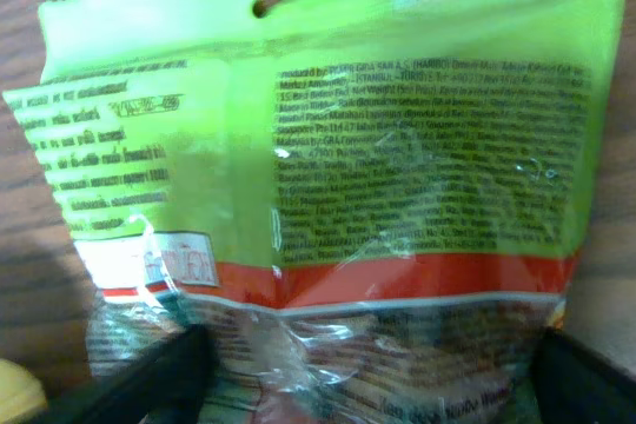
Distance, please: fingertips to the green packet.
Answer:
4.9 cm
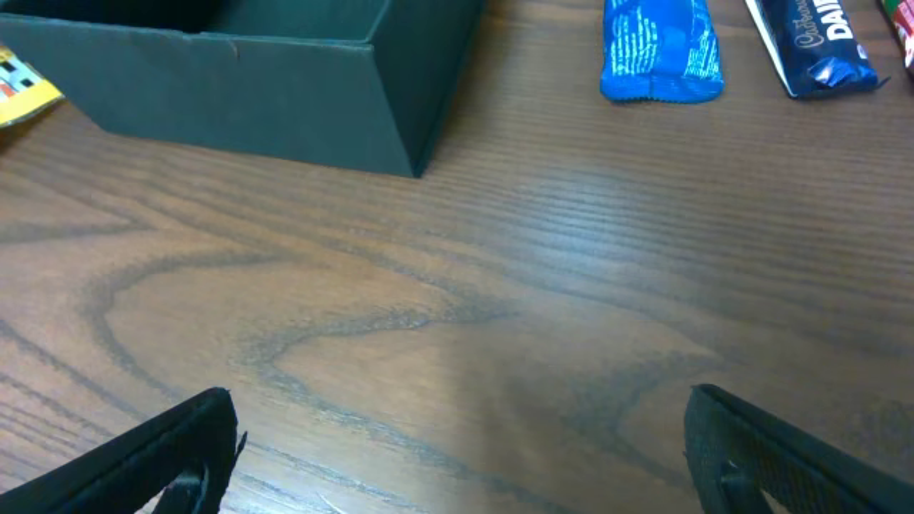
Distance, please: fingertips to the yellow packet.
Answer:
36.5 cm
